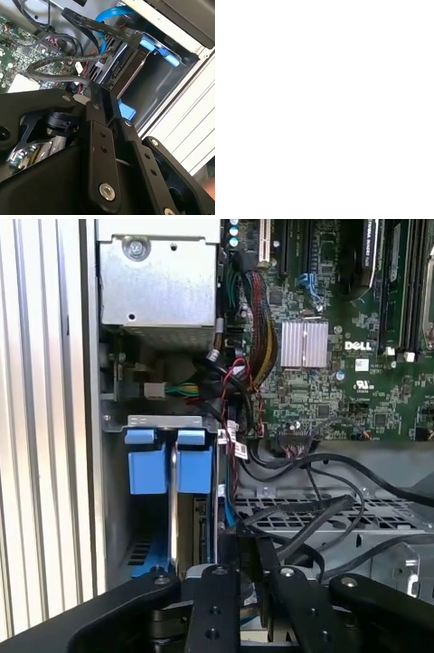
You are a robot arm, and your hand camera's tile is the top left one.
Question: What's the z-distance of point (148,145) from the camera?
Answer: The camera sees point (148,145) at a depth of 11.8 cm.

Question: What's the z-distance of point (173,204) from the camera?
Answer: The camera sees point (173,204) at a depth of 7.6 cm.

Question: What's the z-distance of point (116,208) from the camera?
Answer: The camera sees point (116,208) at a depth of 6.3 cm.

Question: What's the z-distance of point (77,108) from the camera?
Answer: The camera sees point (77,108) at a depth of 11.8 cm.

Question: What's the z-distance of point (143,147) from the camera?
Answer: The camera sees point (143,147) at a depth of 10.4 cm.

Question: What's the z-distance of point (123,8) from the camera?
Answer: The camera sees point (123,8) at a depth of 17.7 cm.

